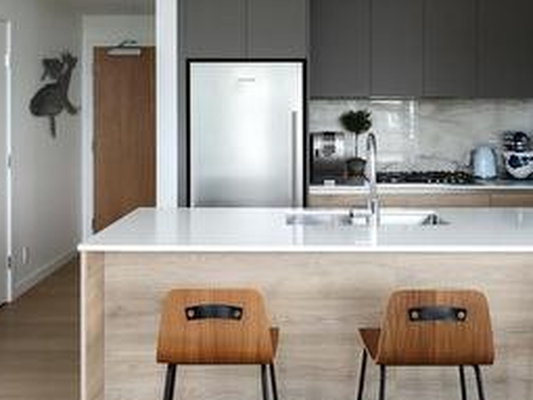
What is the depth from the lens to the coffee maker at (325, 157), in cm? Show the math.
Edges: (325, 131), (325, 183)
True span across the line of sight ≈ 39.7 cm
Apparent span = 183 − 131 = 52 px
Focal length ≈ 740 px
Depth = focal length × true span ÷ apparent span = 740 × 39.7 ÷ 52 = 565.0 cm
